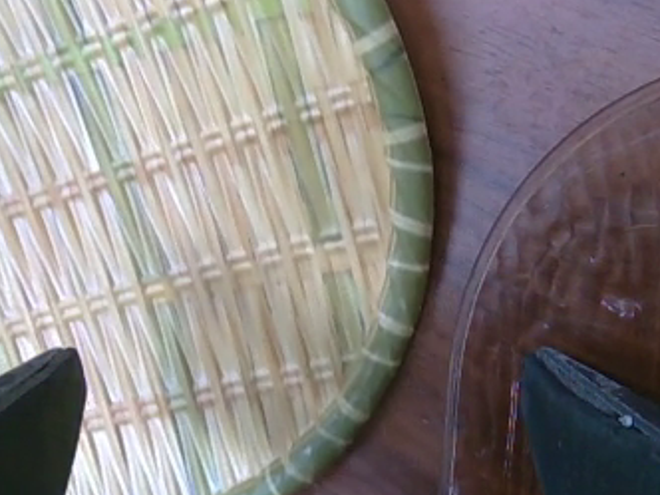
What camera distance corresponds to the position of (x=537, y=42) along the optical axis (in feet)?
0.49

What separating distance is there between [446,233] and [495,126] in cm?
2.3

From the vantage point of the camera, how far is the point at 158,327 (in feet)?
0.59

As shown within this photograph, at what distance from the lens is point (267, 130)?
6.38 inches

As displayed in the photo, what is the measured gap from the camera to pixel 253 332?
17.3 cm

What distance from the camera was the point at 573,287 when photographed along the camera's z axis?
5.84 inches

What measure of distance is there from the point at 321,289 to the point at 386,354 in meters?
0.02

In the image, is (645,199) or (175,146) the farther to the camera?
(175,146)

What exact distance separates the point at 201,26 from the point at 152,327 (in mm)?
69

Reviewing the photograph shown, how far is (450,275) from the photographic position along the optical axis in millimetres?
161

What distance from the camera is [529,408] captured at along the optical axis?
0.482 feet

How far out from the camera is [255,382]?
0.18 m

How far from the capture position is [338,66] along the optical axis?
0.15 m

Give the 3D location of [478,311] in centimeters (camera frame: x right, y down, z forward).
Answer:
(3.0, 1.3, 15.9)

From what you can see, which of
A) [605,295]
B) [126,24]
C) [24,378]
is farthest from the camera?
[126,24]

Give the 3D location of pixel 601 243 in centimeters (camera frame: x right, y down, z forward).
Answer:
(5.0, -0.1, 14.5)

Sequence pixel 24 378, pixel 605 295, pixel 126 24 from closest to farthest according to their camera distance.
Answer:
pixel 24 378 → pixel 605 295 → pixel 126 24

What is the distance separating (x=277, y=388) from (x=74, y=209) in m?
0.06

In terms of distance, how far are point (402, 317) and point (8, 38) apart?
0.347 feet

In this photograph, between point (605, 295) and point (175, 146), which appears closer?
point (605, 295)

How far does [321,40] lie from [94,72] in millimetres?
53

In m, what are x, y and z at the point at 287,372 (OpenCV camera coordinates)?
(-0.010, 0.028, 0.173)
